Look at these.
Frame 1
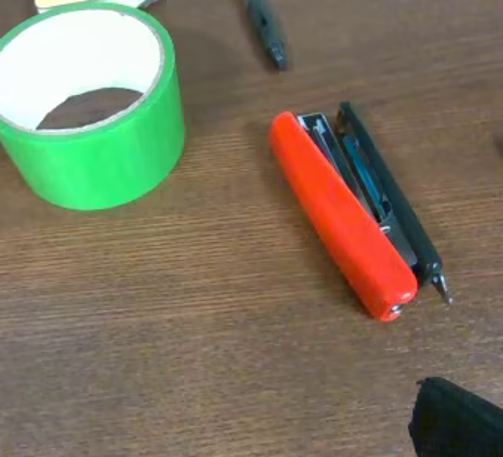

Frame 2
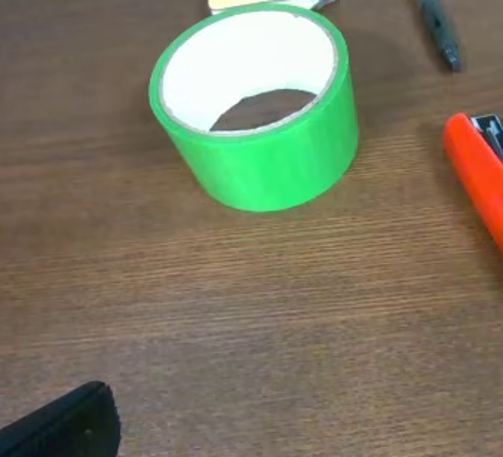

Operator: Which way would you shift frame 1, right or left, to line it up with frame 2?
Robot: Right
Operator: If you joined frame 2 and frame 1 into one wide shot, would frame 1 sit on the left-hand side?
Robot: No
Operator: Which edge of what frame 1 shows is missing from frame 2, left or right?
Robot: Right
